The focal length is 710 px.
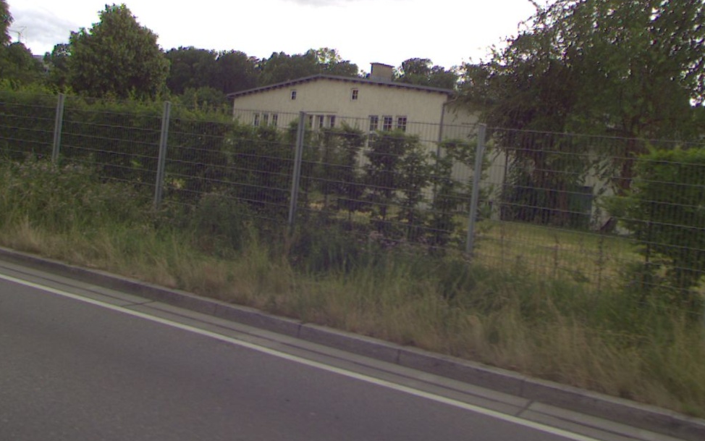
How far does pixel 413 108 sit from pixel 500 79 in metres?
11.4

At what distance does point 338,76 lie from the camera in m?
40.8

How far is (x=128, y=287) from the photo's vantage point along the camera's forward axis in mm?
7743

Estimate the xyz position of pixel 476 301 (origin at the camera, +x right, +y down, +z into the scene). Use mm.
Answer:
(1286, 809, 7505)

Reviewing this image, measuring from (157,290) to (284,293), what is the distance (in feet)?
4.44

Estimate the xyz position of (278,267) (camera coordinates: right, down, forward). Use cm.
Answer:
(-81, 49, 780)

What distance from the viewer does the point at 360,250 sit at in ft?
29.0

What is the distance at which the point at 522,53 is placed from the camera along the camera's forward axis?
25509mm

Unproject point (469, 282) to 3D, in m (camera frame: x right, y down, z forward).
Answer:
(1.28, 0.65, 7.93)

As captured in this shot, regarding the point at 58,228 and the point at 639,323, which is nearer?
the point at 639,323

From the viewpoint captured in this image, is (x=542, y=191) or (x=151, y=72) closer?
(x=542, y=191)

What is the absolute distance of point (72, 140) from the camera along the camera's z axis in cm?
1368

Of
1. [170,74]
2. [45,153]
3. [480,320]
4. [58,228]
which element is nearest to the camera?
[480,320]

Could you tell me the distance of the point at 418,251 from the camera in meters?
8.21

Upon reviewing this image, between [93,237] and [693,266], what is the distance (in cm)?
742

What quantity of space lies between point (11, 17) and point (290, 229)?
42.6m

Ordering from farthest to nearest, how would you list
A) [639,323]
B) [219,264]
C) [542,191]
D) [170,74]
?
[170,74] > [542,191] > [219,264] > [639,323]

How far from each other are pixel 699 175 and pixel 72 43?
43.0 meters

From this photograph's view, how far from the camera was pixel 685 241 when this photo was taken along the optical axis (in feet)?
26.7

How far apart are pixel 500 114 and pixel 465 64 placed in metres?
3.80

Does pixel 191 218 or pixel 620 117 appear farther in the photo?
pixel 620 117

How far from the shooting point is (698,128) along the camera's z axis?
25261 mm

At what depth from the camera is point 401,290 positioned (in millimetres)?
7395
